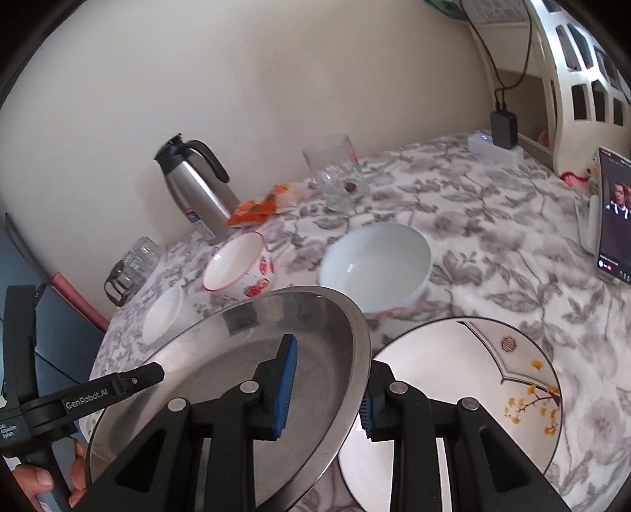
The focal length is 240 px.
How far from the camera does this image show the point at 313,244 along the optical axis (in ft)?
1.223

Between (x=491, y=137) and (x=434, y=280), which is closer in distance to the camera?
(x=434, y=280)

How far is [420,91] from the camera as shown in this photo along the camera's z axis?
1.315 ft

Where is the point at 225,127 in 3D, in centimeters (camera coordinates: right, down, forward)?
(-23.2, -37.3, 48.2)

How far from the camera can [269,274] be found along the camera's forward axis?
1.099ft

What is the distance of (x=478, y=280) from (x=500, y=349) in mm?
84

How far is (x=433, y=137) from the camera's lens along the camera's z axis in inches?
18.79

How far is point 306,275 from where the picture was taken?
33.5 cm

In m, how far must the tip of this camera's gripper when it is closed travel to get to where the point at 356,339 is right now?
0.034

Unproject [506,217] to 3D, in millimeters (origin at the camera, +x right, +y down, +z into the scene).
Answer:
(246, -80, 243)

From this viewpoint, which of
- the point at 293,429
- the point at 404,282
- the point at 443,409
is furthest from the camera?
the point at 404,282

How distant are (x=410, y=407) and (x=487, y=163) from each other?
1.481 feet

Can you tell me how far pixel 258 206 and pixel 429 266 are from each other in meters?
0.390

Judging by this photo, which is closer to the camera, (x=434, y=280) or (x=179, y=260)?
(x=434, y=280)

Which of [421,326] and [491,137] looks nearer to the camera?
[421,326]

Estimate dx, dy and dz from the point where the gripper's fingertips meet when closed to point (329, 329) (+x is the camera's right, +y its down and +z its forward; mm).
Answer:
(4, -7, 10)

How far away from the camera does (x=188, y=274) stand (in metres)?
0.499

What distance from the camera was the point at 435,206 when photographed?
31.1 cm

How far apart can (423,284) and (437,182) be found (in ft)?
0.821

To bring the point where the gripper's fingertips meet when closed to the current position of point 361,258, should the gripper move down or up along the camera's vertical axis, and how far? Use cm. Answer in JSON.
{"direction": "up", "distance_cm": 5.8}

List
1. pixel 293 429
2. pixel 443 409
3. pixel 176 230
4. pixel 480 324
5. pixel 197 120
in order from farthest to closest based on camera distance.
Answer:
pixel 176 230 > pixel 197 120 > pixel 480 324 > pixel 293 429 > pixel 443 409

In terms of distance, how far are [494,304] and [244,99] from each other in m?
0.614

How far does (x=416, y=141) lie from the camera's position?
0.492m

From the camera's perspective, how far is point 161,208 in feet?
2.100

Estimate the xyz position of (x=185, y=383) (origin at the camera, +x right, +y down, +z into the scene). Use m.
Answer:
(-0.119, 0.094, 0.177)

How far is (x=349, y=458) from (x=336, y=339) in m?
0.104

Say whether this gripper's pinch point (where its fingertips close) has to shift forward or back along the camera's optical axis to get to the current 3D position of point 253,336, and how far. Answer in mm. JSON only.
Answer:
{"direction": "forward", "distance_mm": 50}
